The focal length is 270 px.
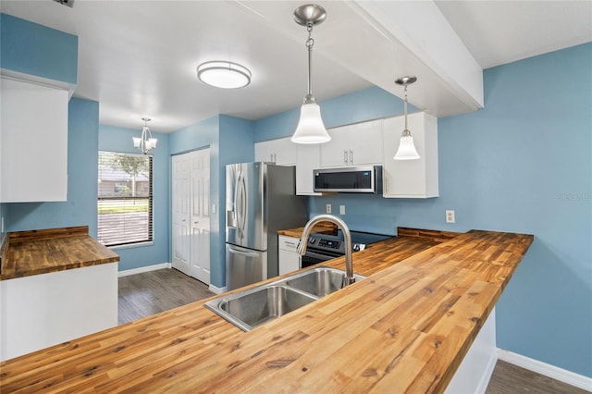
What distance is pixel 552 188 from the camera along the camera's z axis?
2086 mm

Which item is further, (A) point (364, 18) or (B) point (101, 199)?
(B) point (101, 199)

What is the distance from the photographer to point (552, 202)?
209cm

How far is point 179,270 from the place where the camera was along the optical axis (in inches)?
192

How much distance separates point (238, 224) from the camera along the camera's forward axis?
3584 mm

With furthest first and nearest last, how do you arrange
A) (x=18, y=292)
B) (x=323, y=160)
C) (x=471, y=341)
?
1. (x=323, y=160)
2. (x=18, y=292)
3. (x=471, y=341)

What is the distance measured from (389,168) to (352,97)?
3.11 feet

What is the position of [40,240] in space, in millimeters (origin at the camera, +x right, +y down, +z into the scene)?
(-2593, 436, 2773)

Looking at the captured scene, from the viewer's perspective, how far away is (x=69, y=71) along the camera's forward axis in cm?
193

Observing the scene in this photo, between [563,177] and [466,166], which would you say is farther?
[466,166]

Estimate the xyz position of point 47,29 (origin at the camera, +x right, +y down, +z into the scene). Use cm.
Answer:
(-166, -112, 183)

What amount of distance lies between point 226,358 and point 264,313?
0.76 m

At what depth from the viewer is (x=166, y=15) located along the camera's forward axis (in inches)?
66.4

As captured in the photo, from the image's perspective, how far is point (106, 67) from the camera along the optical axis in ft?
7.86

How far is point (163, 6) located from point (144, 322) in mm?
1703

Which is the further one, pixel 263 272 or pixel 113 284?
pixel 263 272

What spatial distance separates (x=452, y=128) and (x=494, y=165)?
0.48 metres

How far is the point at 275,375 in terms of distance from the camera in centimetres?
61

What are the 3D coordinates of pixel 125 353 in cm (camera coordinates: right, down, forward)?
(-50, 46, 81)

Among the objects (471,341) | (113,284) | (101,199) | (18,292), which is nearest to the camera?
(471,341)

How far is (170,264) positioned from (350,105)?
166 inches

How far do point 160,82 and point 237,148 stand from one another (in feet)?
4.81

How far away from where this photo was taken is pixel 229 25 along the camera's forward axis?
70.3 inches
